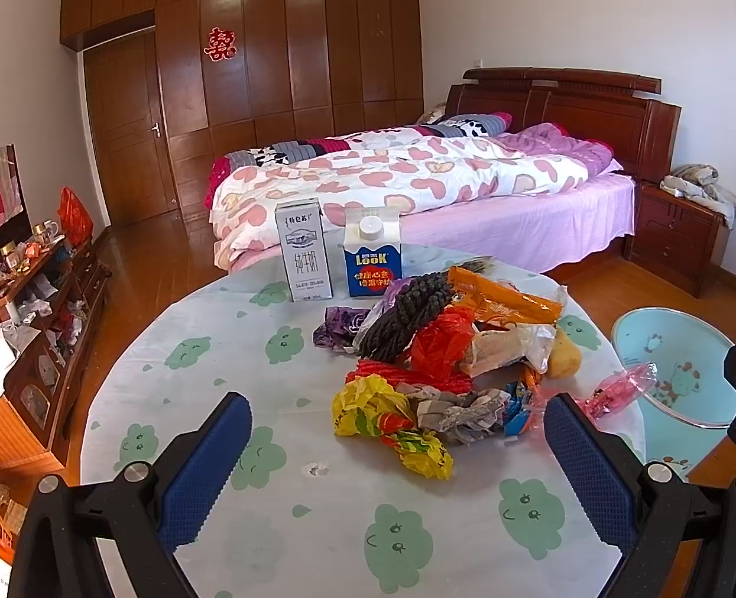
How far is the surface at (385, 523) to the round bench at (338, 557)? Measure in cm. 4.1
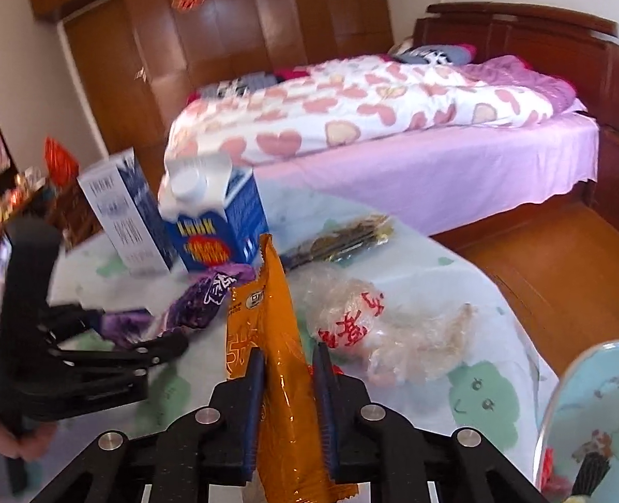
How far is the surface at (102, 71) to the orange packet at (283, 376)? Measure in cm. 398.9
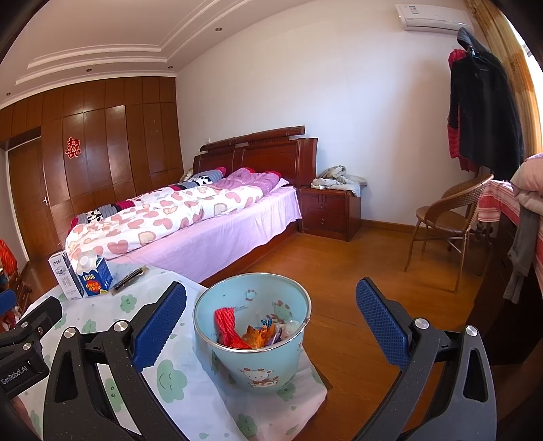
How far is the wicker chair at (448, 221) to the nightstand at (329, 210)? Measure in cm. 106.3
